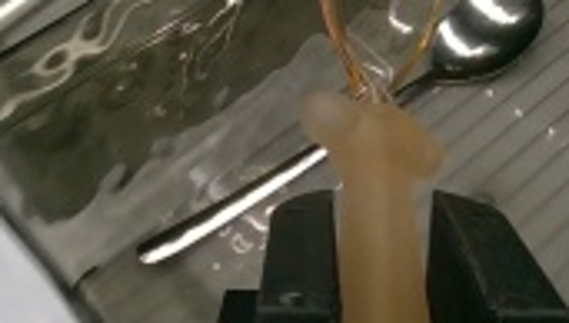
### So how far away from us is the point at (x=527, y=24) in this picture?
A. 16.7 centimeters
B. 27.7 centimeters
B

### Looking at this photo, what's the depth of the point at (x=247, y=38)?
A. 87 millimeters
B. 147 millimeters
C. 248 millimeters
C

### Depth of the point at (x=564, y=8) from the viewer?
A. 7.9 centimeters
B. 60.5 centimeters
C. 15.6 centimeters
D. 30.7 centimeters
D

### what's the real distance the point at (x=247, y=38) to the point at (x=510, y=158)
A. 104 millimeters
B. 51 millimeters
A

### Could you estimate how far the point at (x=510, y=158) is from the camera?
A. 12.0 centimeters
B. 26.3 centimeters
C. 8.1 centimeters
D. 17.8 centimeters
B

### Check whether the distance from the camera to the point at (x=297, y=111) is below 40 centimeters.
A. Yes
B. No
A

